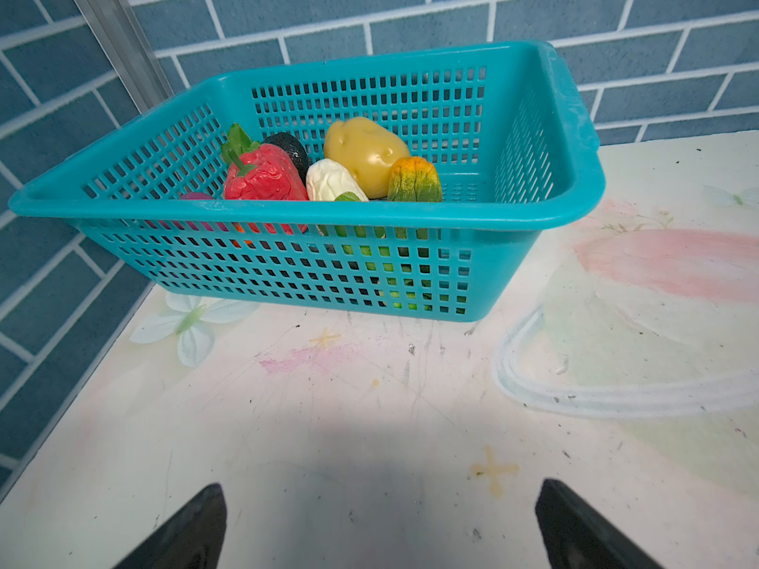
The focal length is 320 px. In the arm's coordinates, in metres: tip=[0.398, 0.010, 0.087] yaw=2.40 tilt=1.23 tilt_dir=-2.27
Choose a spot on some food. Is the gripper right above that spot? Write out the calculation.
Food: pixel (331, 167)
Going straight down, the gripper lands at: (395, 548)
Gap right in the picture ~ -0.046 m
Gap up in the picture ~ 0.269 m
Picture right, in the arm's axes = (cos(yaw), sin(yaw)) = (cos(2.40), sin(2.40)) = (-0.737, 0.675)
Picture up, in the arm's axes = (-sin(yaw), cos(yaw)) = (-0.675, -0.737)
Move = gap right * picture right + gap up * picture up = -0.046 * (-0.737, 0.675) + 0.269 * (-0.675, -0.737) = (-0.148, -0.229) m
Target = tip + move = (0.398, 0.010) + (-0.148, -0.229) = (0.250, -0.219) m
Distance to move = sqrt((-0.148)**2 + (-0.229)**2) = 0.273 m
Lined up (within 0.02 m)? 0.273 >= 0.02, so no
